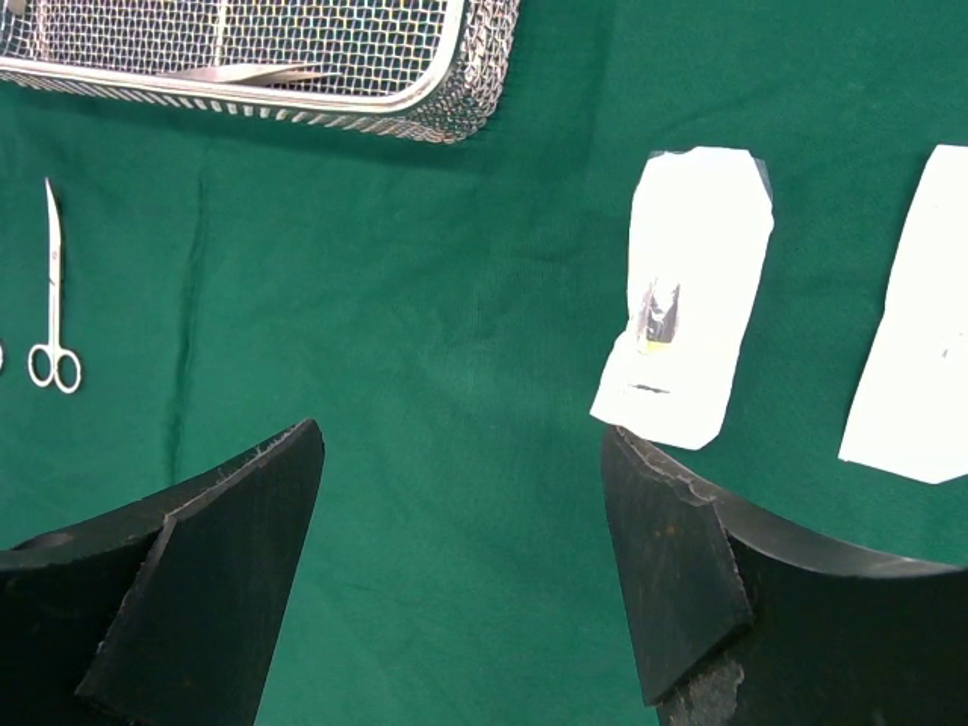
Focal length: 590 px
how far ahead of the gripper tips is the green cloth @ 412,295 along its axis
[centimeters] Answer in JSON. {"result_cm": 12.8}
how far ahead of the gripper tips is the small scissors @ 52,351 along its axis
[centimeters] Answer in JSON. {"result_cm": 17.6}
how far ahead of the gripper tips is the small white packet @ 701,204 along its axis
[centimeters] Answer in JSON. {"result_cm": 10.9}
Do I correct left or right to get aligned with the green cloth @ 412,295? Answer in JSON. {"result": "left"}
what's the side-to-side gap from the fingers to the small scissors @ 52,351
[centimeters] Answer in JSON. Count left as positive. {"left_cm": 28.6}
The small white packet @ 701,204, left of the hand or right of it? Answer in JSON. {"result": "right"}
